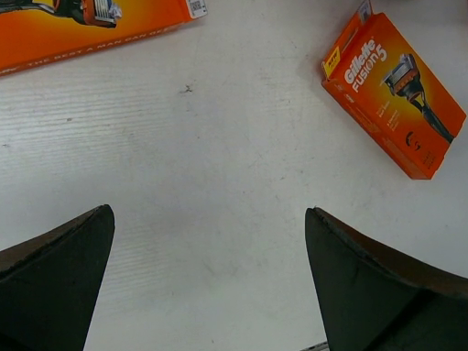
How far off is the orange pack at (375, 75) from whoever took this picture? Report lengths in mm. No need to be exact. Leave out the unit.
384

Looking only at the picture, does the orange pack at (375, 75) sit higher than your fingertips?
yes

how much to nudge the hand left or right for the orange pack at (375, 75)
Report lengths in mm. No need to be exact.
166 right

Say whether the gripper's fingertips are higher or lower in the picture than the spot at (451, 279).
higher

